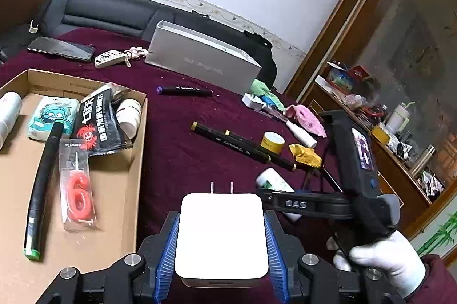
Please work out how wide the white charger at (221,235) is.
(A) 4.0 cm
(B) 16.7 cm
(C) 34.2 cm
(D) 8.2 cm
A
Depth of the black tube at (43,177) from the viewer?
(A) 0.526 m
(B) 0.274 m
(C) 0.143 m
C
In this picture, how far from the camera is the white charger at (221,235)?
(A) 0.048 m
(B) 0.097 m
B
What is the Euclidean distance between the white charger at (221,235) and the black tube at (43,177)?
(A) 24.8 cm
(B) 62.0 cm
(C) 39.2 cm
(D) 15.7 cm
D
